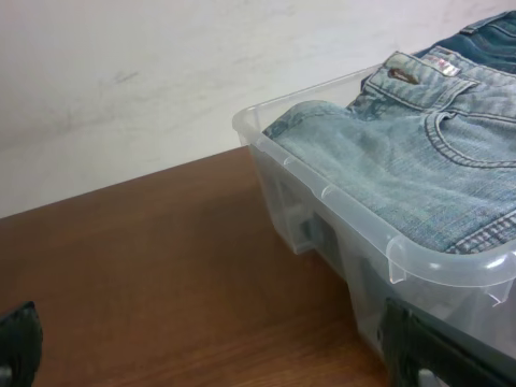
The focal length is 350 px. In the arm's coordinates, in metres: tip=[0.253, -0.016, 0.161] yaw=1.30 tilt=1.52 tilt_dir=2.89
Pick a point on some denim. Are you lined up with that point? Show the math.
Denim: pixel (434, 149)
Where the gripper would land, going straight down: below the picture
Error right in the picture ≈ 0.149 m
Error up in the picture ≈ 0.165 m
Picture right, in the arm's axes = (cos(yaw), sin(yaw)) = (cos(1.30), sin(1.30)) = (0.267, 0.964)
Picture up, in the arm's axes = (-sin(yaw), cos(yaw)) = (-0.964, 0.267)
Move = error right × picture right + error up × picture up = 0.149 × (0.267, 0.964) + 0.165 × (-0.964, 0.267) = (-0.119, 0.188) m
New position = tip + move = (0.253, -0.016) + (-0.119, 0.188) = (0.134, 0.172) m
Distance to move = √((-0.119)² + 0.188²) = 0.222 m
Lined up (within 0.02 m)? 0.222 ≥ 0.02, so no
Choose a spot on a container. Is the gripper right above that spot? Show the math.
Container: pixel (391, 268)
Where the gripper would land, going straight down: below the picture
Error right in the picture ≈ 0.076 m
Error up in the picture ≈ 0.065 m
Picture right, in the arm's axes = (cos(yaw), sin(yaw)) = (cos(1.30), sin(1.30)) = (0.267, 0.964)
Picture up, in the arm's axes = (-sin(yaw), cos(yaw)) = (-0.964, 0.267)
Move = error right × picture right + error up × picture up = 0.076 × (0.267, 0.964) + 0.065 × (-0.964, 0.267) = (-0.042, 0.091) m
New position = tip + move = (0.253, -0.016) + (-0.042, 0.091) = (0.211, 0.075) m
Distance to move = √((-0.042)² + 0.091²) = 0.100 m
Lined up (within 0.02 m)? 0.100 ≥ 0.02, so no
